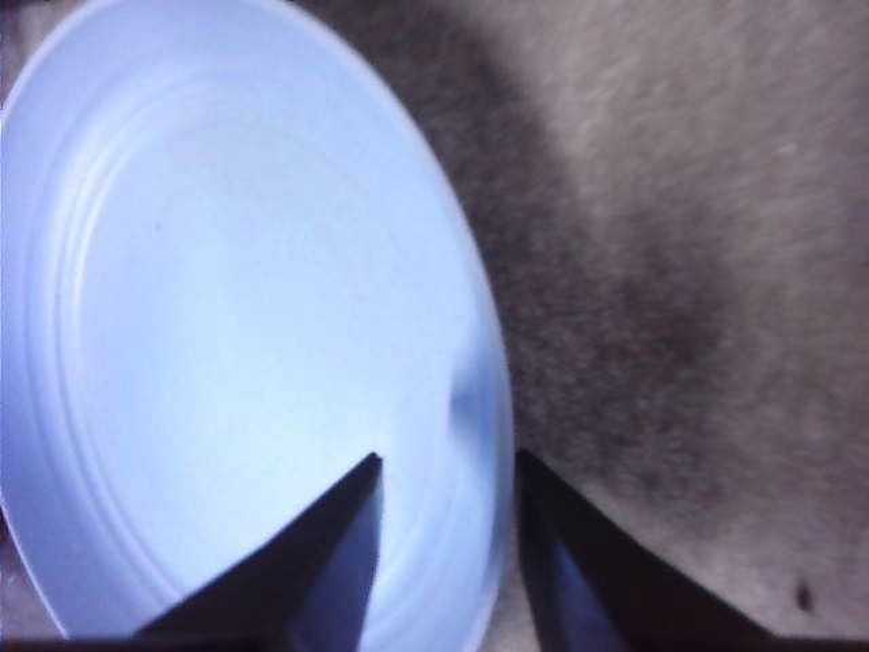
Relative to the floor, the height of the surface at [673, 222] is 0.0cm.
